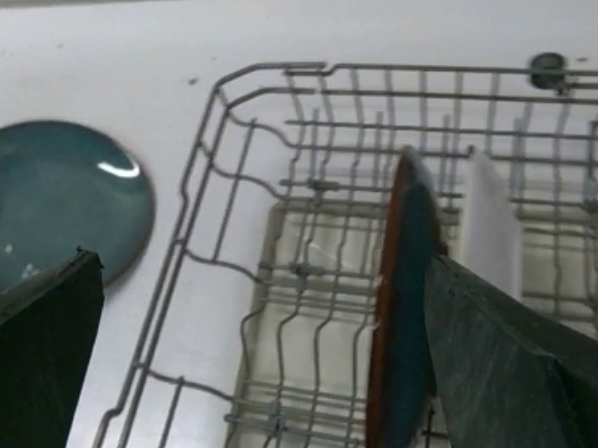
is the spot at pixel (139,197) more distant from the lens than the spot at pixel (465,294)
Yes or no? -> yes
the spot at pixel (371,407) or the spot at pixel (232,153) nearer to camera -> the spot at pixel (371,407)
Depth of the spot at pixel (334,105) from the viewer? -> 26.5 in
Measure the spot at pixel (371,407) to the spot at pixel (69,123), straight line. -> 21.3 in
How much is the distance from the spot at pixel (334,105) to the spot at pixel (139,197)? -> 9.1 in
